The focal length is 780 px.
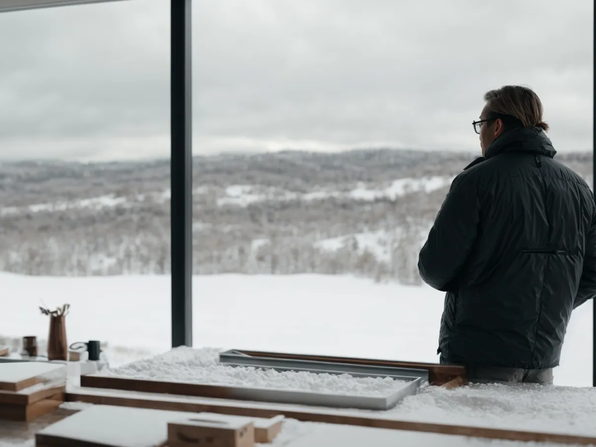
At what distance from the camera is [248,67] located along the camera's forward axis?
417 centimetres

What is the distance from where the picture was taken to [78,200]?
15.0 feet

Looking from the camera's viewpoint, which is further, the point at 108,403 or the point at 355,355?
the point at 355,355

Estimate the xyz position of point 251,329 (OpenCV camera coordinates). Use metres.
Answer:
(-0.25, 0.58, 4.25)

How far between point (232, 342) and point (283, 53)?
5.13 feet

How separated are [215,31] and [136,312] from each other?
5.33ft

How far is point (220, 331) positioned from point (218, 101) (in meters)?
1.25

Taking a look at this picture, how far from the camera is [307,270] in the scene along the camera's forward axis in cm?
415

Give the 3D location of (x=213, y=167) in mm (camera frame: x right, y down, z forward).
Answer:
(-457, -305, 4229)

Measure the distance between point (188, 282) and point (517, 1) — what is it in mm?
2129

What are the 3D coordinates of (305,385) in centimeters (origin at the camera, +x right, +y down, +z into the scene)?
(2, 39, 188)

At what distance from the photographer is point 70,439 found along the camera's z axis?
4.54 ft

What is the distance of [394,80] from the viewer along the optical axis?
3907 mm

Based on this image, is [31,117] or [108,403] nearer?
[108,403]

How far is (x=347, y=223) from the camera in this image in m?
4.06

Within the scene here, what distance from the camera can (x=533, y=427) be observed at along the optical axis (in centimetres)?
155

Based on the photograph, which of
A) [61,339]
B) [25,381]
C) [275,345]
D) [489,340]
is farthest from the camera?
[275,345]

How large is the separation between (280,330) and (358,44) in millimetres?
1538

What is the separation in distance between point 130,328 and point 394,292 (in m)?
1.53

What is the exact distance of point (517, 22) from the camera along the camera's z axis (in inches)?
146

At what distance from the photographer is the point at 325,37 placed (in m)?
4.01

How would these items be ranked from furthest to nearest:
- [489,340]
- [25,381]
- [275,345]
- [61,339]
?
[275,345]
[61,339]
[489,340]
[25,381]

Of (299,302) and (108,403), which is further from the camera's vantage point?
(299,302)
